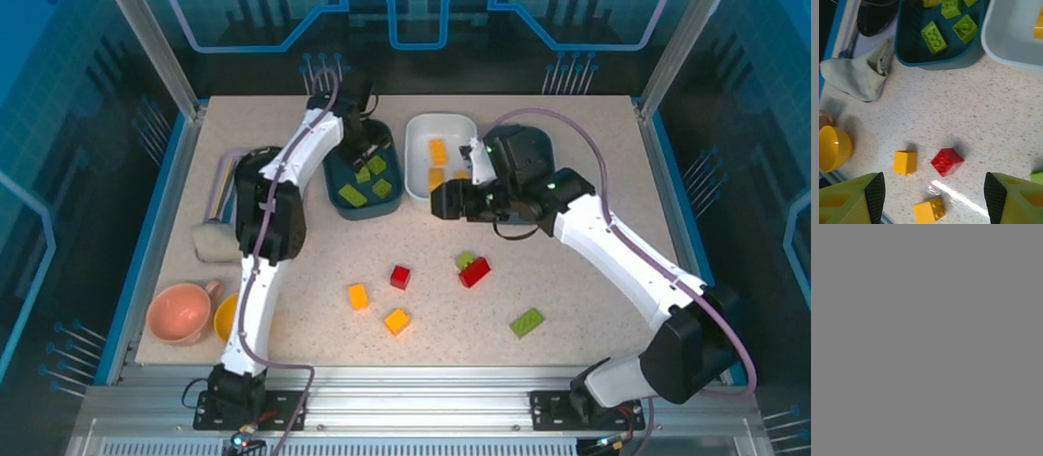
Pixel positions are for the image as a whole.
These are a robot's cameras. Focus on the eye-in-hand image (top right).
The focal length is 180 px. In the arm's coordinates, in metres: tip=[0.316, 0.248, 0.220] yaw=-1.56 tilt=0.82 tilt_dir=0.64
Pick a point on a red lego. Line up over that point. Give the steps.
Red lego: at (947, 161)
Going straight down, the gripper lands at: (1010, 158)
Error right in the image ≈ -0.084 m
Error up in the image ≈ -0.005 m
Image right, in the arm's axes = (cos(yaw), sin(yaw)) = (cos(-1.56), sin(-1.56)) = (0.011, -1.000)
Image up, in the arm's axes = (-sin(yaw), cos(yaw)) = (1.000, 0.011)
Move = error right · image right + error up · image up = -0.084 · (0.011, -1.000) + (-0.005) · (1.000, 0.011) = (-0.006, 0.084) m
Target = tip + move = (0.316, 0.248) + (-0.006, 0.084) = (0.310, 0.332) m
Length of the move = √((-0.006)² + 0.084²) = 0.084 m
Lined up already (within 0.02 m)? 0.084 ≥ 0.02, so no
